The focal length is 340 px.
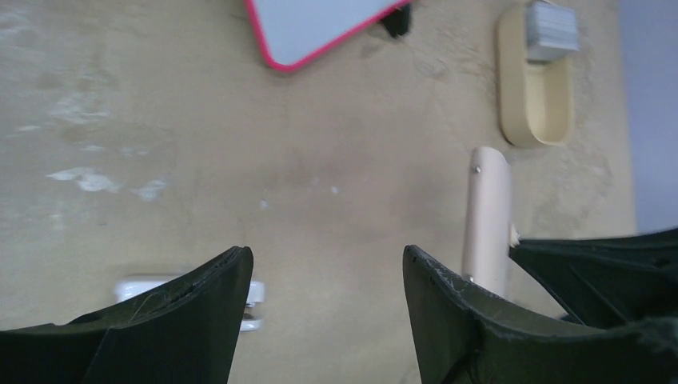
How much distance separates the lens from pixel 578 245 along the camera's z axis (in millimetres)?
231

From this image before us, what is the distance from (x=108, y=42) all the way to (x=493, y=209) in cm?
29.9

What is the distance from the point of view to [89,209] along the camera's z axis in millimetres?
241

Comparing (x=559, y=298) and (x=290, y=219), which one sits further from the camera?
(x=290, y=219)

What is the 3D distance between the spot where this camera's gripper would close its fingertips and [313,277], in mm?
183

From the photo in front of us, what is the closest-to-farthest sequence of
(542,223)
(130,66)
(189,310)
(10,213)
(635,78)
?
(189,310) < (10,213) < (130,66) < (542,223) < (635,78)

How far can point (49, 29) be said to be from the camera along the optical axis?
0.233m

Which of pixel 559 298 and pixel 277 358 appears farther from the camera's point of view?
pixel 277 358

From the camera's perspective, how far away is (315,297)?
323 millimetres

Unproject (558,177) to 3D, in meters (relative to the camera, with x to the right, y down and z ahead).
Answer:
(0.326, -0.028, 0.519)

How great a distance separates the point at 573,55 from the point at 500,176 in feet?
1.521

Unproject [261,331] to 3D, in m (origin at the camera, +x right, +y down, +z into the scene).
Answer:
(-0.072, 0.118, 0.298)

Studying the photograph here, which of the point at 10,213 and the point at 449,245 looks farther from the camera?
the point at 449,245

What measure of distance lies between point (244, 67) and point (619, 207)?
2.197 feet

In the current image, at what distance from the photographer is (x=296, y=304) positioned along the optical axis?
31.4 centimetres

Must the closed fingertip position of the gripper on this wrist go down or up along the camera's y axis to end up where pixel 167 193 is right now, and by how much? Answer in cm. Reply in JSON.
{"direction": "up", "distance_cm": 2.7}

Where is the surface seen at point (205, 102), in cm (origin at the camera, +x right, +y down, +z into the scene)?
(-11.3, -7.6, 28.0)

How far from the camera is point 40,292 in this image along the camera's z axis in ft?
0.746

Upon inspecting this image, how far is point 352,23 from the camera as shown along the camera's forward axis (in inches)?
12.54

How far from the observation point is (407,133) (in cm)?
38.0

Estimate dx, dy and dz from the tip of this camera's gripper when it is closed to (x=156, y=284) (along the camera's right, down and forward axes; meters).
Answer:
(-0.126, 0.038, 0.094)

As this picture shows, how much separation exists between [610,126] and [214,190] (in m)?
0.669

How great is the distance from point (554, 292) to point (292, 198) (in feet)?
0.718

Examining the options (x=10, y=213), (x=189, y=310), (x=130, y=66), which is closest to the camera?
(x=189, y=310)

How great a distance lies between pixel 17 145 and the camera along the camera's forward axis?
0.224 meters

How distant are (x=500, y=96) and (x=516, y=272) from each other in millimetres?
237

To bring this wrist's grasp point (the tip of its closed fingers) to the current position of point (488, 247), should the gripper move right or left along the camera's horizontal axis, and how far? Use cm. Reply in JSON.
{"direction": "right", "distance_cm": 10.1}
